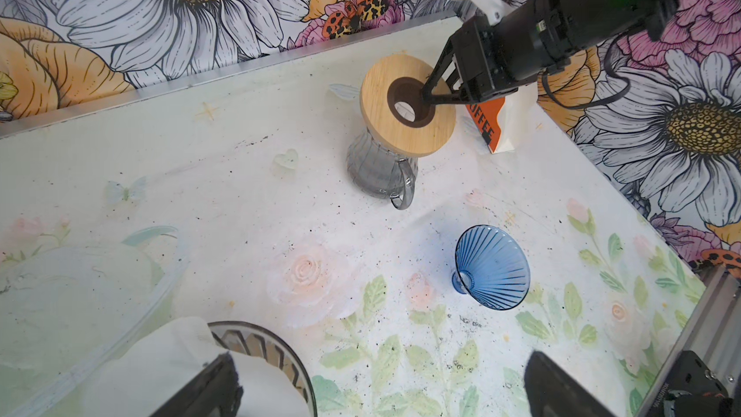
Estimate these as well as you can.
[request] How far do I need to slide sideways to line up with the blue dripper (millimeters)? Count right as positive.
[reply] 143
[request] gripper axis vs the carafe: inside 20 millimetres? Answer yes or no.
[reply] no
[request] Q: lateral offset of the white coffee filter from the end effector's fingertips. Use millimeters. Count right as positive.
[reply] -118
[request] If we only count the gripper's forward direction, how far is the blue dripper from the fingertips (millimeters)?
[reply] 243
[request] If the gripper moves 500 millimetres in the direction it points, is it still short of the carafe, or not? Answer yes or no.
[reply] no
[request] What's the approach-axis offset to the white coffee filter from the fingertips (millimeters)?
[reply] 46
